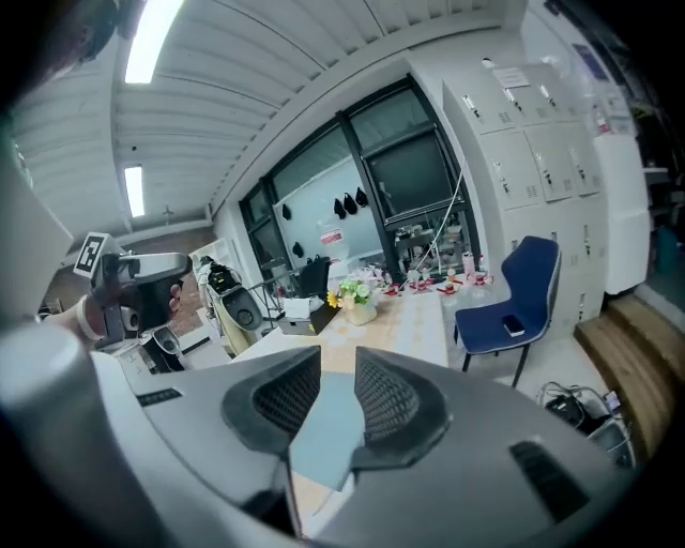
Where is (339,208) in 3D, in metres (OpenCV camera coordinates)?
(-0.005, -0.803, 2.026)

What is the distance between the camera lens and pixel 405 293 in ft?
4.699

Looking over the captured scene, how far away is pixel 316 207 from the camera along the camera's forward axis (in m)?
2.242

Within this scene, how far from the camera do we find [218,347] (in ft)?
8.357

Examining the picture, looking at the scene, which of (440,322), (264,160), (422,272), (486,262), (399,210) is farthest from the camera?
(264,160)

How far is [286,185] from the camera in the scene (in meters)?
2.495

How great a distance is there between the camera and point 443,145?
117.0 centimetres

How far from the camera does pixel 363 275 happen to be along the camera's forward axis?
533mm

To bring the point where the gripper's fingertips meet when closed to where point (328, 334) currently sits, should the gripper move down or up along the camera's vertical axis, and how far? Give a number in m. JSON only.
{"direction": "down", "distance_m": 0.181}

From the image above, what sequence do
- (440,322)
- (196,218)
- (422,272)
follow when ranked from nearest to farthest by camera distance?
(440,322) → (422,272) → (196,218)

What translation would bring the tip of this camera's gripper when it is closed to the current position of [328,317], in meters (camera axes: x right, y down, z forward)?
(-0.043, 0.144, 0.547)

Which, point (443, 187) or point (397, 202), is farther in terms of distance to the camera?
point (397, 202)

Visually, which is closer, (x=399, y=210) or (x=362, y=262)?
(x=399, y=210)

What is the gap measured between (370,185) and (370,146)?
455mm

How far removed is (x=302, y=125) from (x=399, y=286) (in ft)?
7.517

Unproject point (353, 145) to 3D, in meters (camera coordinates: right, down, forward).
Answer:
(0.155, -1.428, 1.580)

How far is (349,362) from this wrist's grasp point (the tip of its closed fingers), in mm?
341

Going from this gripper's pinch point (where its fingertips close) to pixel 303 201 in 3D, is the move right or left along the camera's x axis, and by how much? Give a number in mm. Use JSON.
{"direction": "left", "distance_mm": 553}

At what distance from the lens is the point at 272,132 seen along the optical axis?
1.721 m

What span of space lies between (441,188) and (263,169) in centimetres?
269.7

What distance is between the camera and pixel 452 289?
41.71 inches

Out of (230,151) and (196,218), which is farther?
(196,218)

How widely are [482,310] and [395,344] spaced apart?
80.6 cm

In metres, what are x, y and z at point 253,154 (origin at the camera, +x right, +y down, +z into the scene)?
(-1.342, -1.780, 2.010)

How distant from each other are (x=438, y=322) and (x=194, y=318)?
14.487 feet

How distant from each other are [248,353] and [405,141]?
2.157 m

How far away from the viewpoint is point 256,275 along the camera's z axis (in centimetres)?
327.6
